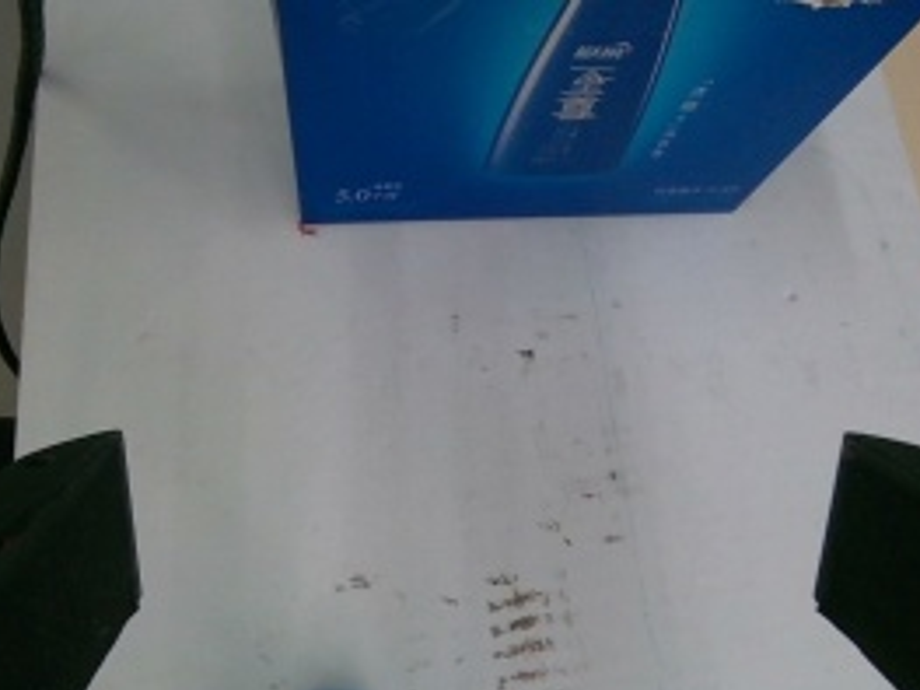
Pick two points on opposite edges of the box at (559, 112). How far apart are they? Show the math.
Physical span: about 23.9 cm
Endpoints: (292, 112), (827, 112)
Span in pixels = 827 - 292 = 535 px
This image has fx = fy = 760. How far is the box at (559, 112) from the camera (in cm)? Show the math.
Depth = focal length * physical span / span in pixels = 760 * 23.9 / 535 = 34.0 cm
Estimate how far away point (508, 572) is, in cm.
36.8
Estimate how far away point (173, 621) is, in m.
0.352
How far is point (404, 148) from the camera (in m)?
0.349
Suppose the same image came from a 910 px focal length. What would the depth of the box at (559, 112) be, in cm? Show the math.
Depth = focal length * physical span / span in pixels = 910 * 23.9 / 535 = 40.7 cm
